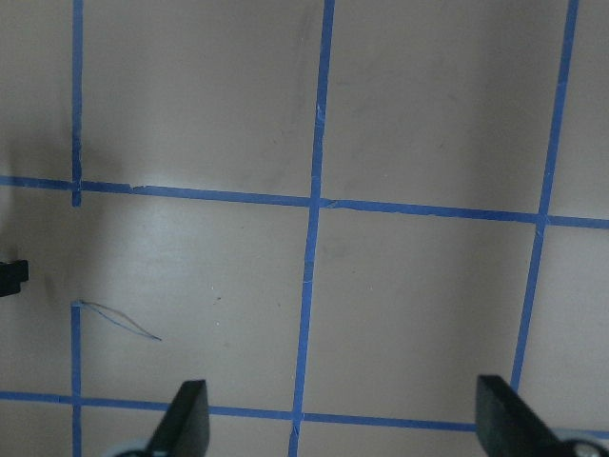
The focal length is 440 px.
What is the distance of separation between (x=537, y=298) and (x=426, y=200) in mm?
164

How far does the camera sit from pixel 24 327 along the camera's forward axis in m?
0.480

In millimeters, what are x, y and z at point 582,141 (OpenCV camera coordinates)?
(283, -89, 452)

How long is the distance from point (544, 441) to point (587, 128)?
17.24 inches

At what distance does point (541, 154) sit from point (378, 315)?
238 mm

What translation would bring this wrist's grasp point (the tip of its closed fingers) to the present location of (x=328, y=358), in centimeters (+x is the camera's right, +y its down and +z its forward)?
(1.3, 8.5, 32.8)

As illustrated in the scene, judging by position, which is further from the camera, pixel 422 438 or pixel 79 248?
pixel 422 438

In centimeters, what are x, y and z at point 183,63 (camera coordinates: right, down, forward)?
(-12.2, -16.3, 43.7)

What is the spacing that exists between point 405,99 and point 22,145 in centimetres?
39.2

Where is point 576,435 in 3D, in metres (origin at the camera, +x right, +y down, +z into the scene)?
(0.310, 0.238, 0.504)

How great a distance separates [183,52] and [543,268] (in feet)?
1.425

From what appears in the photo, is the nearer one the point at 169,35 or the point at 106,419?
the point at 169,35

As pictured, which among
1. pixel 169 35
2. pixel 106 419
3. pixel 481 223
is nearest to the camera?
pixel 169 35

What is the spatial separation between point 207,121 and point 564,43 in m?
0.363

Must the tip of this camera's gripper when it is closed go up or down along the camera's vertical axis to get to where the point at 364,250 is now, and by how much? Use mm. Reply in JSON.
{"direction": "up", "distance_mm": 34}

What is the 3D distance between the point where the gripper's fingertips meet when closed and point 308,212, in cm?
31.1

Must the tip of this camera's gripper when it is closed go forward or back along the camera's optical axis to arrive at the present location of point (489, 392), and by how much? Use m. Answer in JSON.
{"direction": "back", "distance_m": 0.025}

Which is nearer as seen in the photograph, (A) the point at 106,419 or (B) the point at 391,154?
(B) the point at 391,154

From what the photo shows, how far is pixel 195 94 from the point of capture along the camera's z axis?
17.42 inches

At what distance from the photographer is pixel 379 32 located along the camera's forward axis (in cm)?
43.4

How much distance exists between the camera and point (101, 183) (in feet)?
1.495

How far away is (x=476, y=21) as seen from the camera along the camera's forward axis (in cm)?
43.2

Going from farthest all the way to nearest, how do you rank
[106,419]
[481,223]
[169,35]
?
[106,419]
[481,223]
[169,35]

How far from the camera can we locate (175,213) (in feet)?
1.514

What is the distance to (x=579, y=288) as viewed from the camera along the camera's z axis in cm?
47.7

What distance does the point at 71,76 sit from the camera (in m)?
0.439

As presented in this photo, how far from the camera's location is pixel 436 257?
1.544 ft
